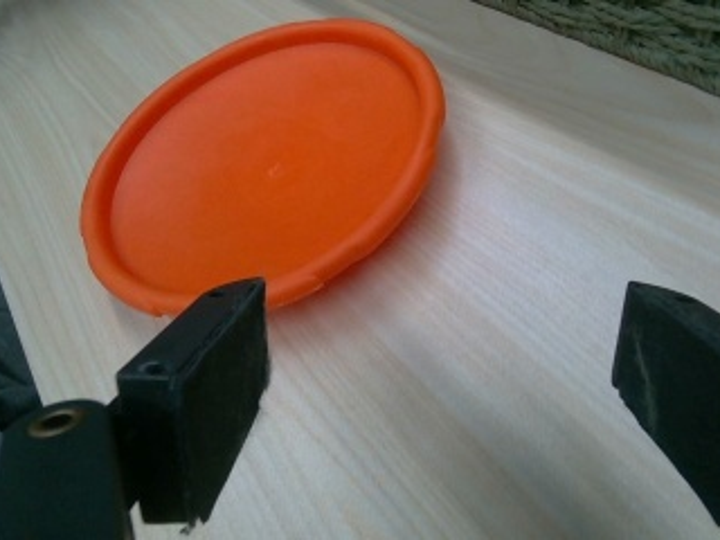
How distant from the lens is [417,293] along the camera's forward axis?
161 millimetres

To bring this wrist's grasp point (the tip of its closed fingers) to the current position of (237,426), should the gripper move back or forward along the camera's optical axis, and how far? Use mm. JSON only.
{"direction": "back", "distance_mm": 30}

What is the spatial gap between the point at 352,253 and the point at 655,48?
0.132m

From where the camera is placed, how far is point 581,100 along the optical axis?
0.178 meters

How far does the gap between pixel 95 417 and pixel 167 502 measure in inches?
0.60

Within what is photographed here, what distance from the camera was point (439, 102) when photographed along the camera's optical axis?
0.569 feet

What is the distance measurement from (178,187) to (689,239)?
7.43 inches

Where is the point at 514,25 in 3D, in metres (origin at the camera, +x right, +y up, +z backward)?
(0.068, 0.108, -0.211)

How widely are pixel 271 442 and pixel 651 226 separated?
0.444 ft

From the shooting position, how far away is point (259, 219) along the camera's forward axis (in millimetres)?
192

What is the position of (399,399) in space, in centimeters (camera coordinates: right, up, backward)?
(1.2, -3.9, -14.6)

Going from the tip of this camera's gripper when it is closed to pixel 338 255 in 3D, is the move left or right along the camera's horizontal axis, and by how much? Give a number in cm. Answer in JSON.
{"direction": "left", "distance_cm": 2.3}

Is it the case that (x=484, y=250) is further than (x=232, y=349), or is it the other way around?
(x=484, y=250)

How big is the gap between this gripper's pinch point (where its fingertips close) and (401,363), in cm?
4.5

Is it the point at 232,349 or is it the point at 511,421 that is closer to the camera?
the point at 232,349

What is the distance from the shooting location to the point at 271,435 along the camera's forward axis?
0.154 m

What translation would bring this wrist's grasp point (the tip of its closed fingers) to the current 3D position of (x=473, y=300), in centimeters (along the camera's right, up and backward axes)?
(2.0, -0.3, -4.2)

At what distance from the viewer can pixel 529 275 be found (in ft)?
0.495

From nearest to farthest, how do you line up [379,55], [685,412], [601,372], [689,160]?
[685,412] → [601,372] → [689,160] → [379,55]

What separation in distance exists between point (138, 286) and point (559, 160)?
151 millimetres

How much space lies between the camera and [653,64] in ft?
0.561

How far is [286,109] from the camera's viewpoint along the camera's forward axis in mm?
219

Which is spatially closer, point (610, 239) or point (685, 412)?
point (685, 412)

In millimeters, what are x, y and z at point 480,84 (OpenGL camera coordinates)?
(50, 77, -199)

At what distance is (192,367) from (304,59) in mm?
194

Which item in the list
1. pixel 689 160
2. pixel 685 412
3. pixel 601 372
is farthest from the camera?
pixel 689 160

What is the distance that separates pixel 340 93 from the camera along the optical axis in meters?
0.211
